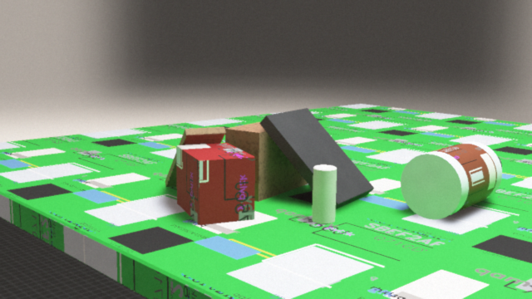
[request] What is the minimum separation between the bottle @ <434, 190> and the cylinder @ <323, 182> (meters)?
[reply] 0.07
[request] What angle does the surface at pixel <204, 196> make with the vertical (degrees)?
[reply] 0
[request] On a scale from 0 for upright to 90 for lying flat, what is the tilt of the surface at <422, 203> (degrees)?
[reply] 0
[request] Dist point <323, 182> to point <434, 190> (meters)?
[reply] 0.11
